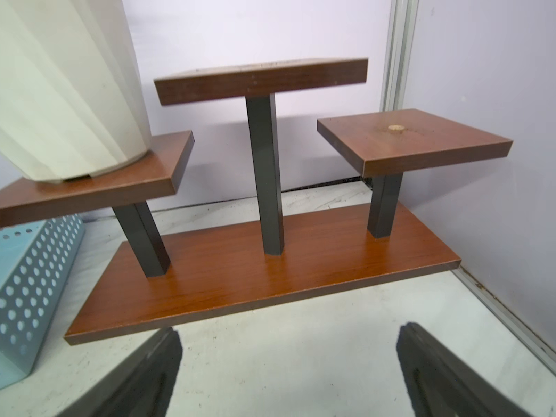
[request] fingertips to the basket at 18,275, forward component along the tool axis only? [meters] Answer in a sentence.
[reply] Along the tool axis, the basket at 18,275 sits beyond the tool tip by 0.122 m.
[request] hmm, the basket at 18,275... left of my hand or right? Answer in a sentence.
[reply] Aligning the TCP with the basket at 18,275 requires a shift to the left.
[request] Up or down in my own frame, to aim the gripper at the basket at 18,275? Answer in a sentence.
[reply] To aim directly at the basket at 18,275, the end effector must shift, in its own frame, down.
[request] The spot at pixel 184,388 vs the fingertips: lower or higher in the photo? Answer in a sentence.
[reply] The spot at pixel 184,388 is lower in the photo.
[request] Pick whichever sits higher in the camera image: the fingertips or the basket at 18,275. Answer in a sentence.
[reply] In the camera image, the basket at 18,275 appears higher than the fingertips.
